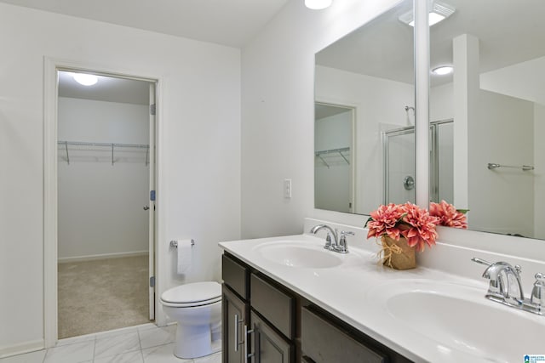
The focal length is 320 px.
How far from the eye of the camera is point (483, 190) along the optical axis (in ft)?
3.56

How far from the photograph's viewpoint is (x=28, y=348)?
7.09 ft

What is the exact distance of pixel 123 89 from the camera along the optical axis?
4.04 meters

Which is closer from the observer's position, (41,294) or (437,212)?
(437,212)

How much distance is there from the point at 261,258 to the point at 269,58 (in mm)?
1629

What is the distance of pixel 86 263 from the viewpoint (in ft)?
14.2

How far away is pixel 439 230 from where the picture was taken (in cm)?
118

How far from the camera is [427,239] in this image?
3.56 feet

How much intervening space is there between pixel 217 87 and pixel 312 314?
233 cm

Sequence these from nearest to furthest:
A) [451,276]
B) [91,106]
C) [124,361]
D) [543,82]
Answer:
[543,82], [451,276], [124,361], [91,106]

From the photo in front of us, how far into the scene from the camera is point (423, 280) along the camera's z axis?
1011 millimetres

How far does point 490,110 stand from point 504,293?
59 cm

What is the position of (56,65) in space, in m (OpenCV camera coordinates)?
(-1.55, -0.84, 2.26)

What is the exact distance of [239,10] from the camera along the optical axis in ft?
7.33

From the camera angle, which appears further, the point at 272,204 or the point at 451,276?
the point at 272,204

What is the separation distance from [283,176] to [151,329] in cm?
161

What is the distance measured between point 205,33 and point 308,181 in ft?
5.17

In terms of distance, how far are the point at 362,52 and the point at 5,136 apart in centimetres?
235

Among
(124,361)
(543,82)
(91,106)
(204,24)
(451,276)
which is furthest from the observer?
(91,106)

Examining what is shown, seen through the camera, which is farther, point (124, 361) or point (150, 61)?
point (150, 61)

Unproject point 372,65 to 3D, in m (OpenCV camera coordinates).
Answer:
(0.49, -0.57, 1.54)

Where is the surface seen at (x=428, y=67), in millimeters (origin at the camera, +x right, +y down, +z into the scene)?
(623, -455, 1258)

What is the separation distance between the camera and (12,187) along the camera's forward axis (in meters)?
2.15
